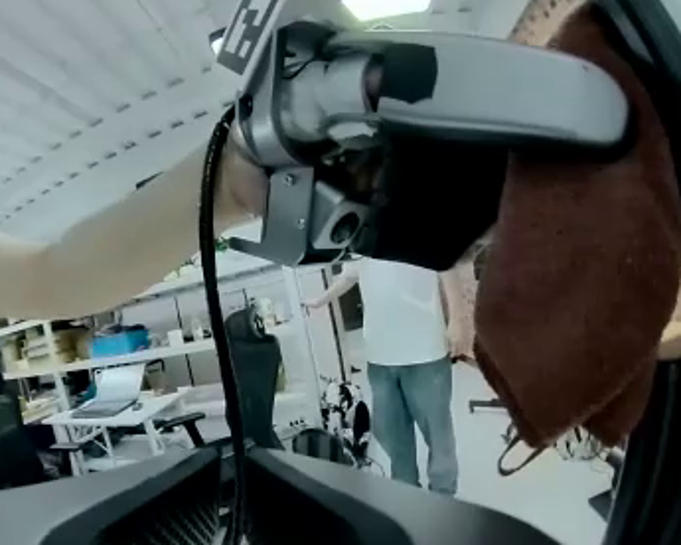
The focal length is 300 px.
larger camera distance the spot at x=216, y=103 or the spot at x=152, y=435 ... the spot at x=216, y=103
depth to the spot at x=20, y=218 ... 7 feet
3D dist the spot at x=20, y=218 to the spot at x=216, y=103 ... 8 feet
